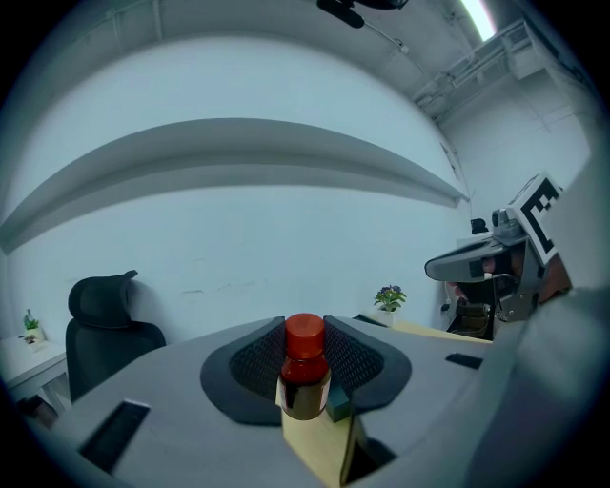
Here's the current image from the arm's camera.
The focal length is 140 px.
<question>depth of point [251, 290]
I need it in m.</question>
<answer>About 0.441 m</answer>
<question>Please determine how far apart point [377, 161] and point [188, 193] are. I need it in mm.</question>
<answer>About 891 mm</answer>
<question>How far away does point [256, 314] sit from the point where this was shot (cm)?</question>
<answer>About 43.6 cm</answer>
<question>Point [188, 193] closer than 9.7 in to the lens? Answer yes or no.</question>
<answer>No</answer>
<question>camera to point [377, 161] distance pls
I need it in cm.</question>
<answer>About 67.2 cm</answer>
